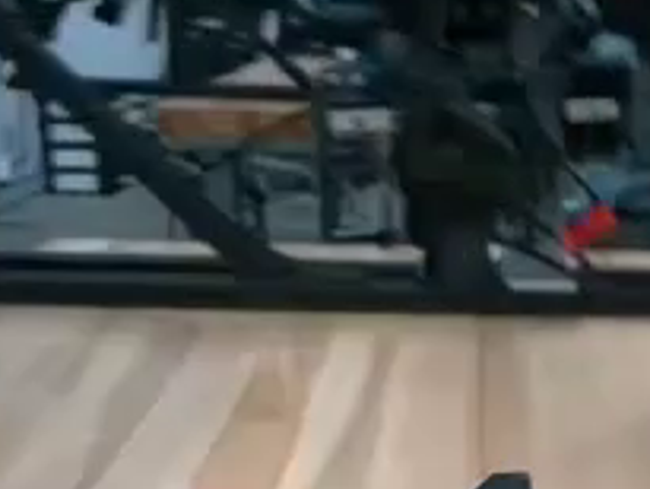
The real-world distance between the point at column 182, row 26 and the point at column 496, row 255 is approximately 148.1 cm.
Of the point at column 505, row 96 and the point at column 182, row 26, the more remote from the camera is the point at column 182, row 26.
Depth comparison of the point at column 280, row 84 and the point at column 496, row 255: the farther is the point at column 280, row 84.
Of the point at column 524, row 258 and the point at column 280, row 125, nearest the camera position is the point at column 524, row 258.
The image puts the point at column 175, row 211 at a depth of 77.0 cm.
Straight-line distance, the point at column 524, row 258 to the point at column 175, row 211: 25.3 cm.
